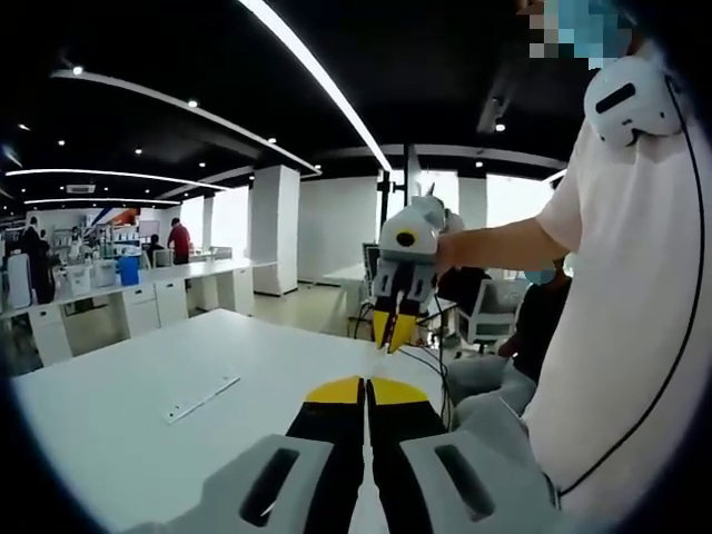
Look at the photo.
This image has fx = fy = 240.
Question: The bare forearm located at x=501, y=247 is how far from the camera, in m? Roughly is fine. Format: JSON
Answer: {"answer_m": 0.34}

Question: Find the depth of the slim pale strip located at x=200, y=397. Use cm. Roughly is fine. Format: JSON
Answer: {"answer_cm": 45}

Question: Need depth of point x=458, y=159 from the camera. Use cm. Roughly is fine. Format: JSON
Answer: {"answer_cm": 425}

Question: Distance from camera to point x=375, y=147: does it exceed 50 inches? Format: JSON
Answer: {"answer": true}

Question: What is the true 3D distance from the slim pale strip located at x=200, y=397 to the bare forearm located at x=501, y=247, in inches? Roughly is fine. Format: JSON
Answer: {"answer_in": 31}

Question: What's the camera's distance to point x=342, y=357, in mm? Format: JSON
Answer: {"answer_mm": 798}

